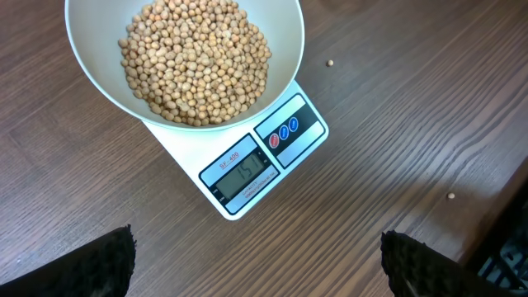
Seen from the wrist camera, the display located at 242,173 is offset from the fingertips by 2.2 cm left.
The forward offset of the display located at 242,173 from the gripper's fingertips along the gripper's axis is 16.4 cm.
